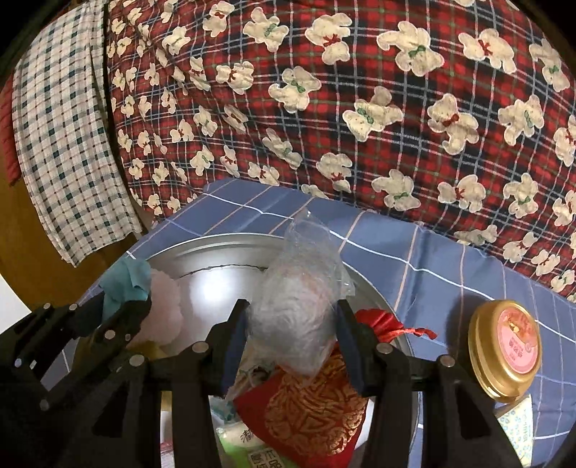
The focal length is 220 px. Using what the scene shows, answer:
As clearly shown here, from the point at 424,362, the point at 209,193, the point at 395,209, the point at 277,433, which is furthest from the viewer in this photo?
the point at 209,193

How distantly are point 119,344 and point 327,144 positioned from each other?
317 millimetres

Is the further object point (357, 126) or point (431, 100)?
point (357, 126)

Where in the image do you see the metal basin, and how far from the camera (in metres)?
(223, 248), 0.216 metres

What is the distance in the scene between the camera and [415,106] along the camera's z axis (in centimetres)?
18.5

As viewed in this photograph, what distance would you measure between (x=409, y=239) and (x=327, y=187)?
154 mm

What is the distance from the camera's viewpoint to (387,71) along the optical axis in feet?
0.563

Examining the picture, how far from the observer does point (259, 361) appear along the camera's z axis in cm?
14.1

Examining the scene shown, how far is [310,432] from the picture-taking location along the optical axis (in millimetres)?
84

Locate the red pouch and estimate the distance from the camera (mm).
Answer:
[310, 407], 92 mm

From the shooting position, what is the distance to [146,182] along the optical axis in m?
0.572

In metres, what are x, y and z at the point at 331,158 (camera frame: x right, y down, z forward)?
(0.060, -0.131, 0.299)

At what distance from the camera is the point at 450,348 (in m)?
0.168

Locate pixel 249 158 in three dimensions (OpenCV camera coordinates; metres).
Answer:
(-0.079, -0.173, 0.399)

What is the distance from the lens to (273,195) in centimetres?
38.1

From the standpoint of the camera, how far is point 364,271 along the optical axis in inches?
9.73

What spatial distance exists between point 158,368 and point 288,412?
71 mm

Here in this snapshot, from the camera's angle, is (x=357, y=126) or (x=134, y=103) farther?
(x=134, y=103)

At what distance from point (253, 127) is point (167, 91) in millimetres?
297
